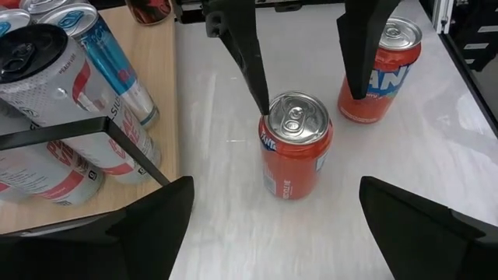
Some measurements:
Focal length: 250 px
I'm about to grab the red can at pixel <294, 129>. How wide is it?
Approx. 6.0cm
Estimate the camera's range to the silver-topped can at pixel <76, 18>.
Approx. 21.1cm
